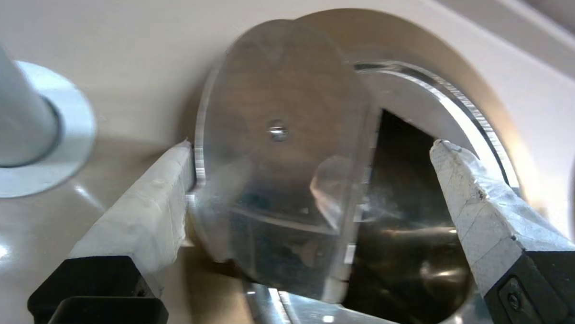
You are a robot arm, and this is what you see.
How far away from the viewer does point x=527, y=35 sit?
Answer: Approximately 29.4 cm
What is the depth value of point x=346, y=43?
Answer: Approximately 21.4 cm
Is point x=207, y=265 less than 22 cm out from the lens?
Answer: Yes
How far does point x=346, y=43 sit from point x=527, y=35?
Answer: Approximately 20.7 cm
How far back from the lens is point x=75, y=216?
Answer: Approximately 14.5 cm
Could you estimate how far point x=80, y=126 is from the camera?
Answer: Approximately 15.0 cm
Tell me: point x=400, y=61 or point x=130, y=20, which is nearer the camera?
Answer: Point x=130, y=20
